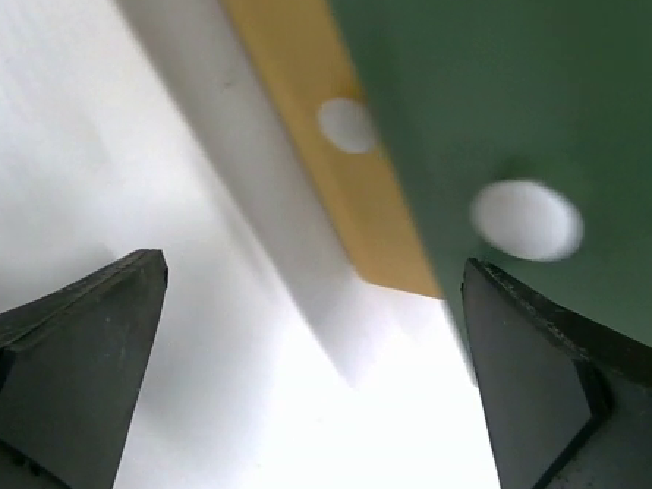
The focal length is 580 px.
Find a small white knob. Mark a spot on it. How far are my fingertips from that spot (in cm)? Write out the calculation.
Where the fingertips would meet: pixel (308, 270), depth: about 14.9 cm
Small white knob: pixel (519, 215), depth: about 14.0 cm
Forward = object depth - fingertip depth = 14.0 - 14.9 = -0.9 cm
Right of the fingertips: about 5.2 cm
Down from the fingertips: about -1.4 cm
Total distance = sqrt(forward^2 + right^2 + down^2) = sqrt((-0.9)^2 + 5.2^2 + (-1.4)^2) = 5.5 cm
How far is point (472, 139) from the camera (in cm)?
13.6
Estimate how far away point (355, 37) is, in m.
0.137
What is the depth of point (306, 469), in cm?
25.4
